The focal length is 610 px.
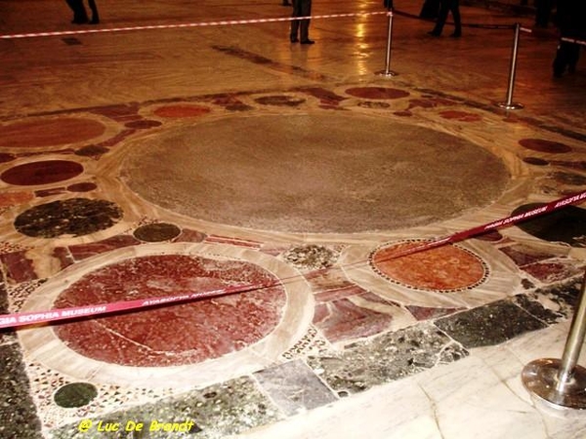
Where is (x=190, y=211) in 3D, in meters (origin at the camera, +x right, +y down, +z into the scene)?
(-0.71, -0.06, 4.28)

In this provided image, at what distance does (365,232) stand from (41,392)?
7.31 ft

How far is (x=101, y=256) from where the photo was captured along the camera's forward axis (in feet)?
12.0

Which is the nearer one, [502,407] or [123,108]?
[502,407]

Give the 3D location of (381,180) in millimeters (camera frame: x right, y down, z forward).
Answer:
(710, -310, 4934)

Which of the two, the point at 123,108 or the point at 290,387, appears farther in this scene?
the point at 123,108

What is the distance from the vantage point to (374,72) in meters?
8.73

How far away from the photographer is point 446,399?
2.56m

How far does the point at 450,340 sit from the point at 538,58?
8.55 m

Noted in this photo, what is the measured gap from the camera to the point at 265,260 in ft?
12.0

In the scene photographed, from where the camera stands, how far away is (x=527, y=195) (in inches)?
185

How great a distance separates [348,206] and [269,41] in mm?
7153

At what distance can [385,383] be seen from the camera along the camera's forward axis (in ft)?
8.66

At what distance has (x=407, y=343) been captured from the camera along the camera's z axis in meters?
2.91

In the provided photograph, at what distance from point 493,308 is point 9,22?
39.3 feet

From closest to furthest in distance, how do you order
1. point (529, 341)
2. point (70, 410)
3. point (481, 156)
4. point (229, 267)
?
point (70, 410) < point (529, 341) < point (229, 267) < point (481, 156)

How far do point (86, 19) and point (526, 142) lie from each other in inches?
375

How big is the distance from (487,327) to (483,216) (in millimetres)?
1419

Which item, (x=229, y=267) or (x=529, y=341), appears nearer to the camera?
(x=529, y=341)

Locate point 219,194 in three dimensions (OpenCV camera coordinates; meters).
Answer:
(-0.55, -0.19, 4.59)

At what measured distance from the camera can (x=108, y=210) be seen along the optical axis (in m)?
4.29

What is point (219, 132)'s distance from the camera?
605 cm

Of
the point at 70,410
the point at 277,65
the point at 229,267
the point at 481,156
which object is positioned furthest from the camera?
the point at 277,65
